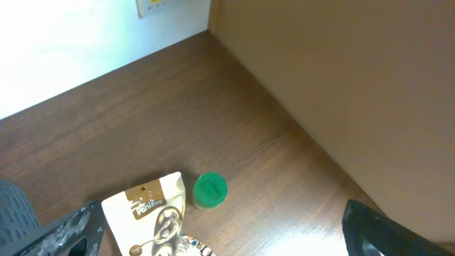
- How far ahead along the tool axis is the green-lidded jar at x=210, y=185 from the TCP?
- 29.2 centimeters
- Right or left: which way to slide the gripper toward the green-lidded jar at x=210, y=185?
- left
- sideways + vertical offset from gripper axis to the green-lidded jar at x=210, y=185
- left: 3.1 centimeters; down: 22.2 centimeters
